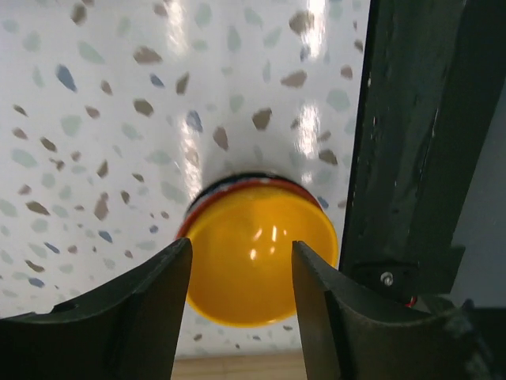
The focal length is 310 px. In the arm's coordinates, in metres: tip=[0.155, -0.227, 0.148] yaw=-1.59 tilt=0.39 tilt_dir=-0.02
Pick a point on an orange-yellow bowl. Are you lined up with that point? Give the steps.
Orange-yellow bowl: at (241, 233)
Going straight down, the gripper lands at: (244, 191)
Offset right in the image ≈ -0.005 m
Offset up in the image ≈ -0.068 m
Image right, in the arm's axes = (cos(yaw), sin(yaw)) = (cos(-1.59), sin(-1.59)) = (-0.019, -1.000)
Image up, in the arm's axes = (-sin(yaw), cos(yaw)) = (1.000, -0.019)
Move = offset right × image right + offset up × image up = -0.005 × (-0.019, -1.000) + (-0.068) × (1.000, -0.019) = (-0.068, 0.006) m
New position = tip + move = (0.155, -0.227) + (-0.068, 0.006) = (0.087, -0.221) m
Distance to move = √((-0.068)² + 0.006²) = 0.068 m
Lined up (within 0.02 m)? 0.068 ≥ 0.02, so no
